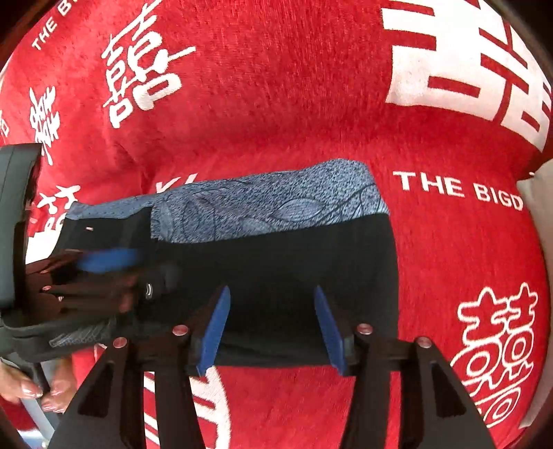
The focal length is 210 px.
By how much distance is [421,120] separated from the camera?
163 mm

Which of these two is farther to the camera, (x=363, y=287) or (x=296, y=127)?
(x=296, y=127)

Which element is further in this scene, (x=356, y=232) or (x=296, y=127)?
(x=296, y=127)

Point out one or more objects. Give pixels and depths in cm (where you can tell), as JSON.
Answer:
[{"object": "pants", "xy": [277, 263], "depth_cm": 16.3}, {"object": "red cloth", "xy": [277, 104], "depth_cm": 18.7}, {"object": "blue-grey patterned band", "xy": [270, 204]}]

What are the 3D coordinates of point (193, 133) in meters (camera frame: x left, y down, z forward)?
(0.099, -0.127, 0.232)

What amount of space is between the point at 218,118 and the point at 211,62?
0.071 metres

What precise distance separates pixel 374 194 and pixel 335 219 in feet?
0.127

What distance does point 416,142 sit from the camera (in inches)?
7.56

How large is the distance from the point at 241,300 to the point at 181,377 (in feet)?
0.335

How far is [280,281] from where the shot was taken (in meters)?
0.157

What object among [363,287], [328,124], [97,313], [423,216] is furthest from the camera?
[328,124]

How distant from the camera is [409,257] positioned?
16.0cm

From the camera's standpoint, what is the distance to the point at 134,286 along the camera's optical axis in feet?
0.408

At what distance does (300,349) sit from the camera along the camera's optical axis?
0.129 meters

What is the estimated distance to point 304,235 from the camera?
0.156 metres

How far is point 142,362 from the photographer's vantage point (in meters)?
0.061

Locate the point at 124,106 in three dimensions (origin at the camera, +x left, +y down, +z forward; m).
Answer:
(0.187, -0.163, 0.183)

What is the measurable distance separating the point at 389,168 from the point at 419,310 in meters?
0.149
